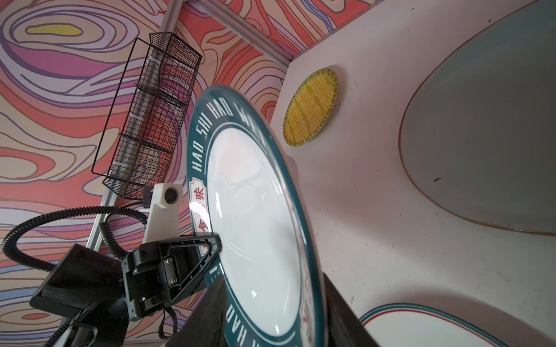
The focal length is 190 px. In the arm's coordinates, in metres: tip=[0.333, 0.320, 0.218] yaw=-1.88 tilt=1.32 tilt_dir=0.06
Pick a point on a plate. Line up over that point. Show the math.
Plate: pixel (246, 205)
Where the gripper would land: (301, 289)
Error right in the picture ≈ -0.040 m
Error up in the picture ≈ 0.060 m
Picture right, in the arm's axes = (cos(yaw), sin(yaw)) = (cos(-1.88), sin(-1.88)) = (-0.304, -0.953)
Picture up, in the arm's axes = (-sin(yaw), cos(yaw)) = (0.953, -0.304)
Move = error right * picture right + error up * picture up = -0.040 * (-0.304, -0.953) + 0.060 * (0.953, -0.304) = (0.069, 0.020) m
New position = tip + move = (0.333, 0.320) + (0.069, 0.020) = (0.402, 0.340) m
Distance to move = sqrt(0.069^2 + 0.020^2) = 0.072 m
Lined up before the move (within 0.02 m)? 0.072 >= 0.02, so no
